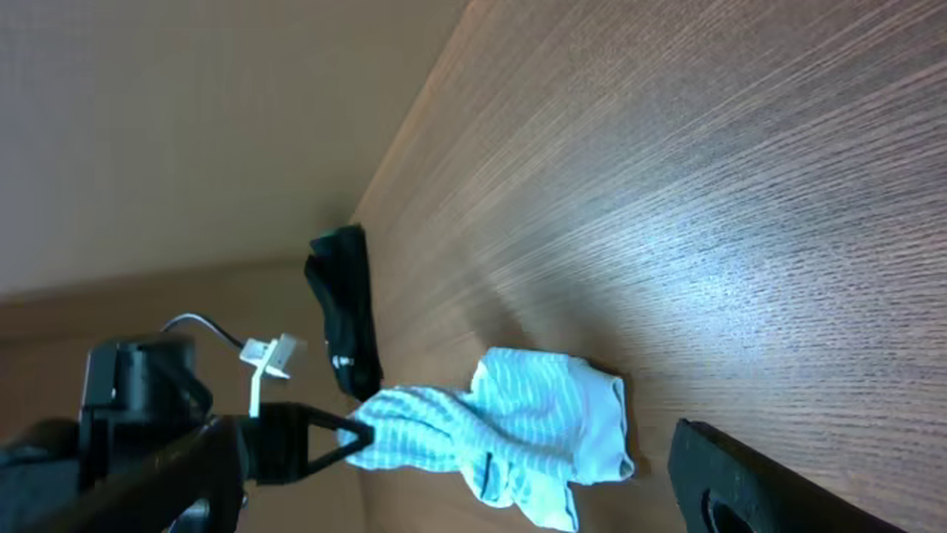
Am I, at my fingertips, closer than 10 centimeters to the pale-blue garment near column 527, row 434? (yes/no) no
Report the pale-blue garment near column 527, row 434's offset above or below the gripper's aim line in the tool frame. down by 16.2 centimeters
